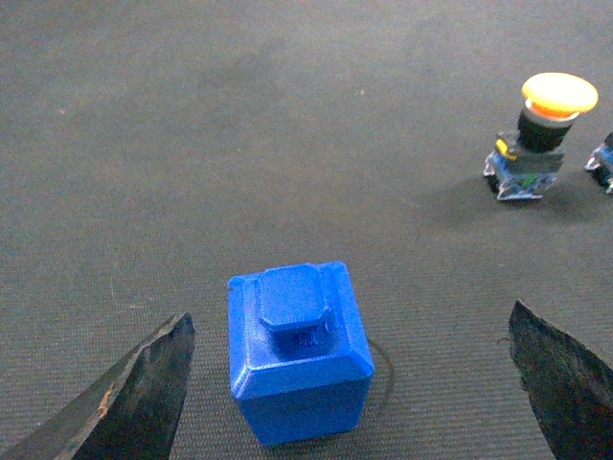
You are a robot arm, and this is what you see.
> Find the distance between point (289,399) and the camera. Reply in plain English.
It's roughly 12.3 centimetres from the lens.
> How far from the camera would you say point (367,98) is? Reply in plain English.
37.5 centimetres or so.
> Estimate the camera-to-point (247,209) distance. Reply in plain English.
Maybe 27.0 centimetres.
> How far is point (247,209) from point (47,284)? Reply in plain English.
It's about 12.8 centimetres.
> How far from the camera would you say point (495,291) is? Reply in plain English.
22.2 centimetres.
